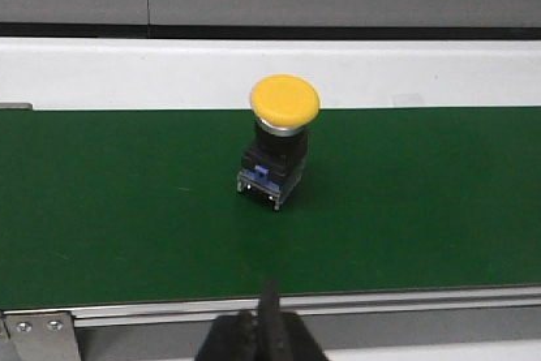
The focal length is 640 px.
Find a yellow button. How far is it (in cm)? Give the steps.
Location: (284, 101)
Edge pixels: (250, 101), (318, 101)
Apparent span = 318 - 250 = 68 px
Physical span ≈ 3.5 cm
Distance from the camera = focal length × physical span / apparent span = 640 × 3.5 / 68 = 32.9 cm
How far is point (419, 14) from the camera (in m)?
0.604
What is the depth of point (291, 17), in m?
0.591
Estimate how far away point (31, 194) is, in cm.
38.0
